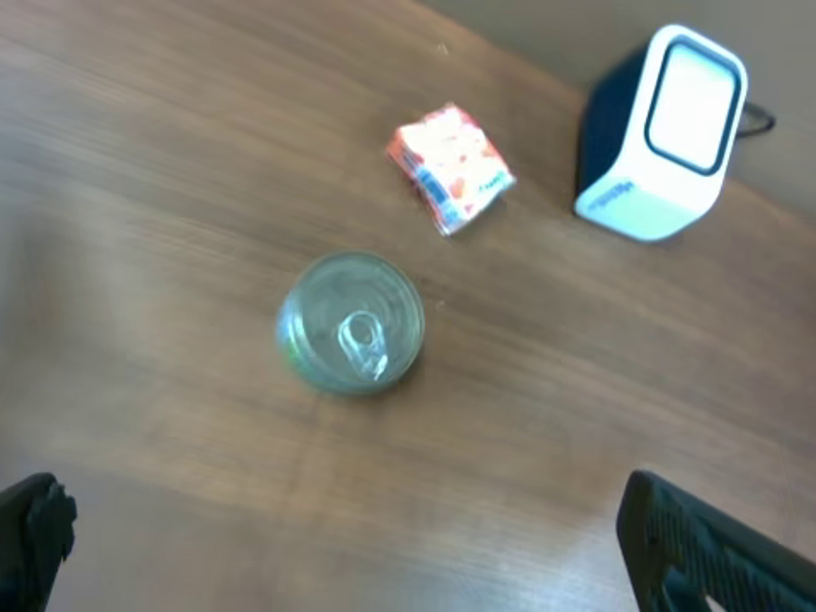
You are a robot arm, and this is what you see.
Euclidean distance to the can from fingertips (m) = 0.201
